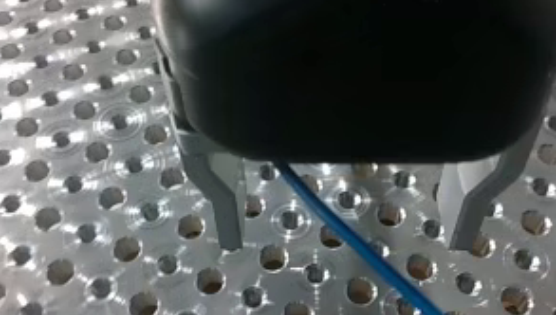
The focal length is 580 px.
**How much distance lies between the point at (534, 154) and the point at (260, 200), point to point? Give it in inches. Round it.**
4 in

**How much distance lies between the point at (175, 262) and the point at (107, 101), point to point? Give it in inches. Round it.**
3 in

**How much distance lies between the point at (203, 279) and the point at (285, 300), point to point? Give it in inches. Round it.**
1 in

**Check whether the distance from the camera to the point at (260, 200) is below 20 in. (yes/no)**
yes

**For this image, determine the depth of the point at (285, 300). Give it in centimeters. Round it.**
17 cm

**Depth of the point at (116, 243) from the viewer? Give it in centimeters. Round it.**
18 cm

